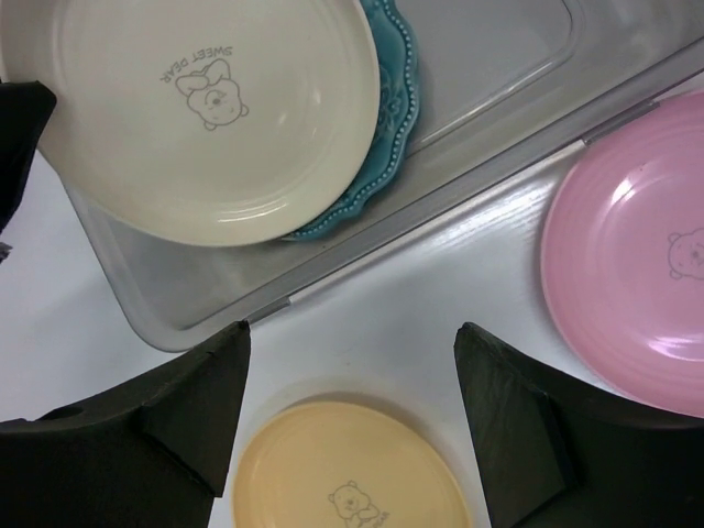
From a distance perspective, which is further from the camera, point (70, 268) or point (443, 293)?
point (70, 268)

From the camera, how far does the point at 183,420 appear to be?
0.297ft

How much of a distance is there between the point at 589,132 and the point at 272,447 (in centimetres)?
34.2

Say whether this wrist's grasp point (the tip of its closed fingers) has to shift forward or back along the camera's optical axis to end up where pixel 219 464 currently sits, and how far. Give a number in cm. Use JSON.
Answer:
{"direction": "back", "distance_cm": 3.5}

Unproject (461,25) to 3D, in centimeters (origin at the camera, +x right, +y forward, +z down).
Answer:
(7.2, 30.5, -17.3)

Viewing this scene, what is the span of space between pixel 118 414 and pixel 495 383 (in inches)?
3.24

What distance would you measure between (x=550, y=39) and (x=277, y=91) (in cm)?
18.7

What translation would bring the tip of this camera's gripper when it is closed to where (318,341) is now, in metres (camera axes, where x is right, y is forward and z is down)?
(-0.031, 0.205, 0.037)

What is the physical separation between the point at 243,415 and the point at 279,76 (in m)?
0.28

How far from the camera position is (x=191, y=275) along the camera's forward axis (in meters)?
0.38

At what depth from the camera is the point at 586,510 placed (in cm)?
6.8

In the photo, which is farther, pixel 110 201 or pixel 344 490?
pixel 344 490

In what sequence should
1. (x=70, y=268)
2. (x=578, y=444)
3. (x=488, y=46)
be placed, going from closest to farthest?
(x=578, y=444)
(x=488, y=46)
(x=70, y=268)

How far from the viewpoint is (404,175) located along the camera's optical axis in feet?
1.06

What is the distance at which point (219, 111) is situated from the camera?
26.9 cm

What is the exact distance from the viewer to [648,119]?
270 mm

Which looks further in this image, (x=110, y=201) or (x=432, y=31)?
(x=432, y=31)

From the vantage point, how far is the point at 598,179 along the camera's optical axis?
28.3cm

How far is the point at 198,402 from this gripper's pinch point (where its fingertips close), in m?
0.06

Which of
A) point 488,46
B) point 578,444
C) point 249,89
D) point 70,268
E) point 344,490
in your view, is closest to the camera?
point 578,444

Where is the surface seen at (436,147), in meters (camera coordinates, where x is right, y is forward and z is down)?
(0.056, 0.316, -0.089)

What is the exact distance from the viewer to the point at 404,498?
341 mm

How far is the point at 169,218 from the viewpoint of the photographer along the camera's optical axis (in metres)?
0.29

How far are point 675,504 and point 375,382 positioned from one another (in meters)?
0.30

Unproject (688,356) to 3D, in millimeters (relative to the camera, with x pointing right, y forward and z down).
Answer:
(212, 276, 57)

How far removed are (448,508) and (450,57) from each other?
336 mm

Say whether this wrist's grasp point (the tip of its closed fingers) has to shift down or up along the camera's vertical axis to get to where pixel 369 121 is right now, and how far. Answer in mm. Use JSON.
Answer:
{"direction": "up", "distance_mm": 112}
